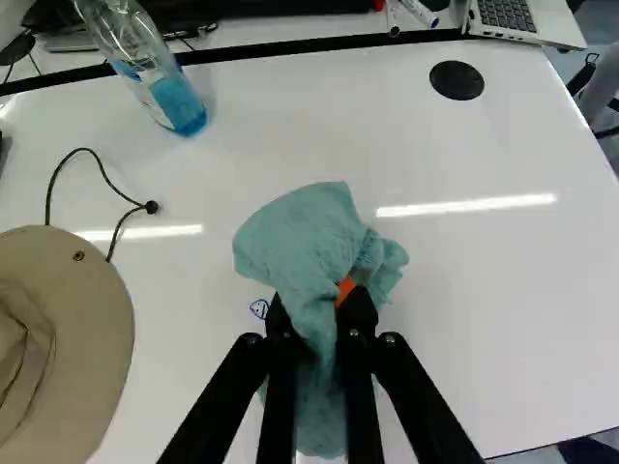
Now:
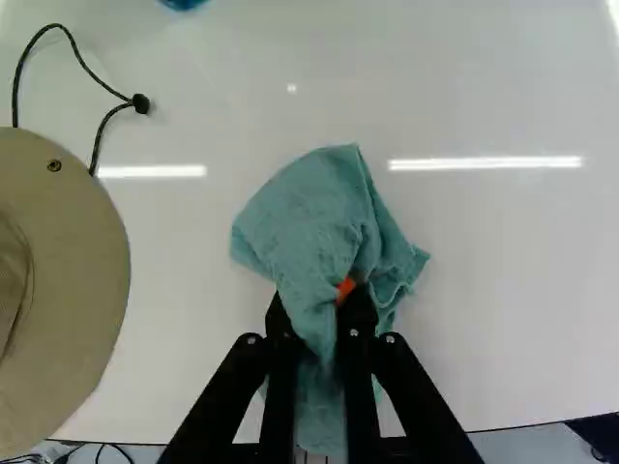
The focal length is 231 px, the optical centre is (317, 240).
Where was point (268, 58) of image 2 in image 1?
[246, 170]
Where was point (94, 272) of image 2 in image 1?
[103, 342]
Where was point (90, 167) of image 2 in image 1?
[107, 257]
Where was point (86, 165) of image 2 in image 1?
[104, 255]
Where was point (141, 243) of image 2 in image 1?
[143, 315]
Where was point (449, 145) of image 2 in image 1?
[381, 224]
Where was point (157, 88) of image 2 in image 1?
[163, 194]
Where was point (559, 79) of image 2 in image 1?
[460, 169]
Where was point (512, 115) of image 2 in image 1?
[426, 199]
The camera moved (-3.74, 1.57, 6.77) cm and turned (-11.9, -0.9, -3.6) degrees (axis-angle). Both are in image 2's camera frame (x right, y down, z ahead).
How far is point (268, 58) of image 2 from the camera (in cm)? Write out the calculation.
In image 1: (246, 170)
Lens distortion: small
Without the rotation = (246, 170) rotated by (11.9, 0.9, 3.6) degrees = (250, 109)
Parallax in y = 109 - 58 = 51 px
Pixels from centre = 109 - 240 = -131 px
Depth = (focal length * move down - pixels from centre * move ahead) / parallax = (231 * 1.57 - (-131) * 6.77) / 51 = (362.67 - (-886.87)) / 51 = 1249.54 / 51 = 24.5 cm
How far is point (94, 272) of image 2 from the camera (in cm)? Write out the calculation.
In image 1: (103, 342)
Lens distortion: small
Without the rotation = (103, 342) rotated by (11.9, 0.9, 3.6) degrees = (118, 276)
Parallax in x = 118 - 94 = 24 px
Pixels from centre = 118 - 317 = -199 px
Depth = (focal length * move right - pixels from centre * move ahead) / parallax = (231 * (-3.74) - (-199) * 6.77) / 24 = (-863.94 - (-1347.23)) / 24 = 483.29 / 24 = 20.1 cm
